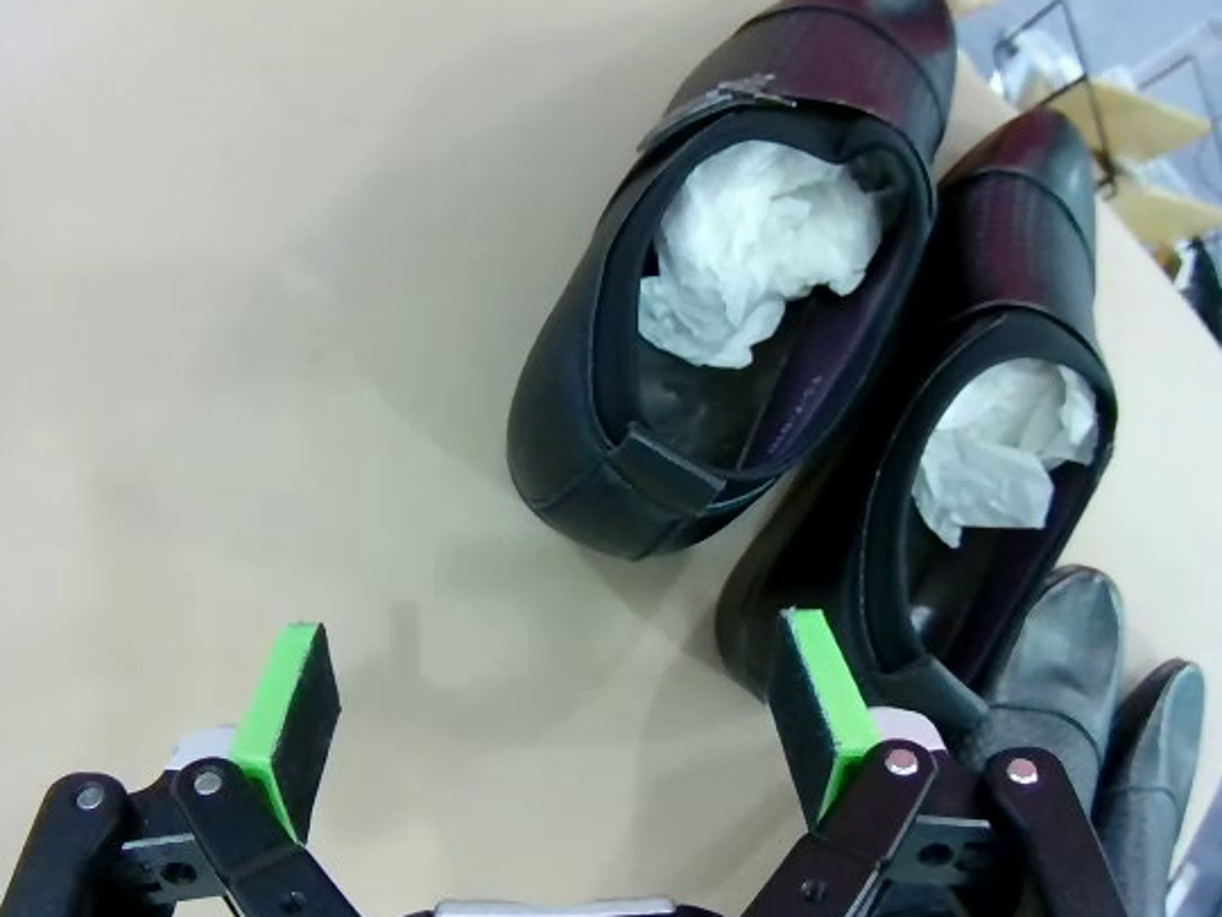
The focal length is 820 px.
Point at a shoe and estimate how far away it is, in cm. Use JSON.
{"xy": [639, 451], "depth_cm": 18.4}
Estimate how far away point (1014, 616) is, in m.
0.204
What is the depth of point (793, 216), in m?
0.224
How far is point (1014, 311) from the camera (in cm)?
20.4
